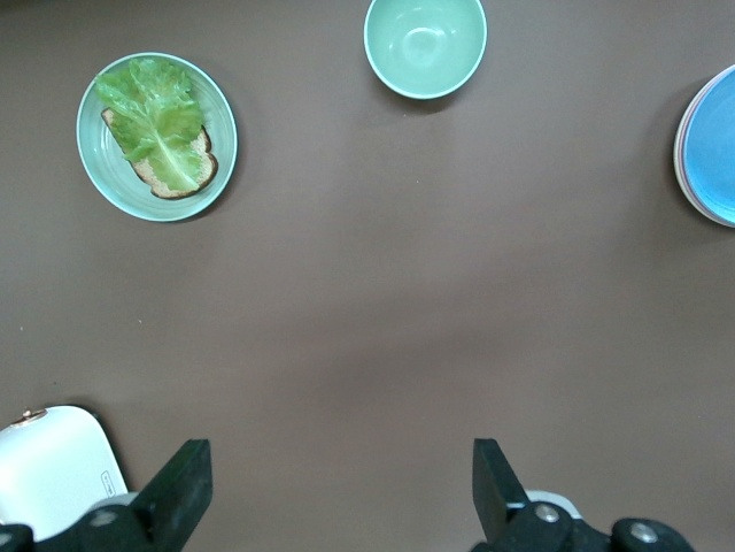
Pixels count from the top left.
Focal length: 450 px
Q: Give me the depth of the spot at column 511, row 244. [m]
A: 0.571 metres
Q: Distance of the spot at column 678, row 142 from the lens? [m]
A: 0.528 metres
Q: Say the depth of the spot at column 61, row 384. [m]
A: 0.626 metres
Q: Depth check: is the spot at column 40, row 533 in front of the spot at column 702, row 369 from the camera's point of view? Answer yes or no.
A: yes
Q: distance from camera to the spot at column 315, row 90? [m]
A: 0.549 metres
Q: How far apart, point to point, are the spot at column 702, row 369 and the spot at column 40, row 533? [m]
A: 0.839 metres
Q: Please report the distance between the lens and the spot at column 403, row 453. [m]
A: 0.623 metres
